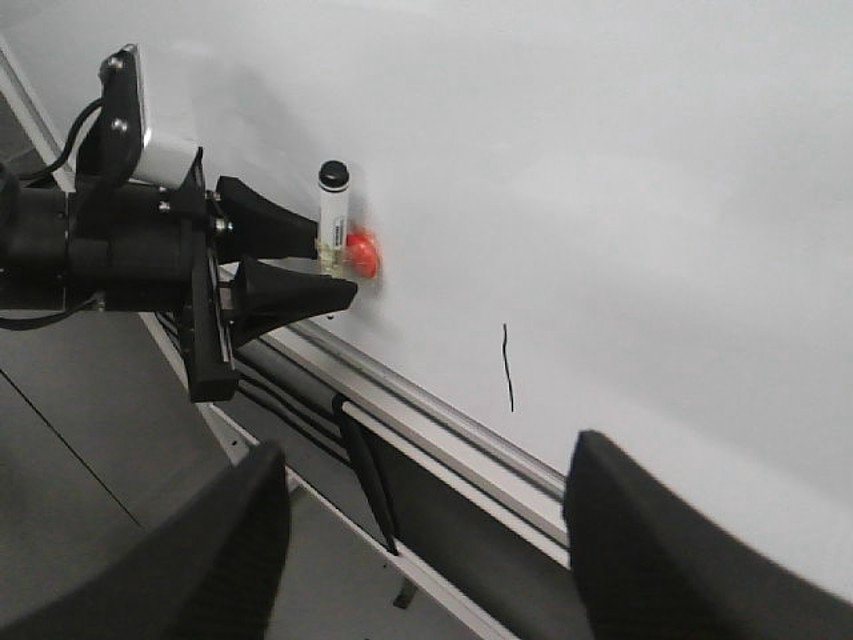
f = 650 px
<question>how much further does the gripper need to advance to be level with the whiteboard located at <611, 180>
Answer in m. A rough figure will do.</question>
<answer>0.13 metres</answer>
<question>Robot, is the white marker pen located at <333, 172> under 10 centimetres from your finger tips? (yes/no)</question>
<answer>No</answer>
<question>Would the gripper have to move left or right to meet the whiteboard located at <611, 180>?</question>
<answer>Right</answer>
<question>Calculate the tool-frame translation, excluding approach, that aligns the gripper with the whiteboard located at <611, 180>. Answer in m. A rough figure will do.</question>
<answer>0.06 metres right and 0.03 metres up</answer>
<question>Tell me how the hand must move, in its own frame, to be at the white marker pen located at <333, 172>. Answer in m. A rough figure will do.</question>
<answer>0.04 metres left, 0.02 metres up and 0.22 metres forward</answer>
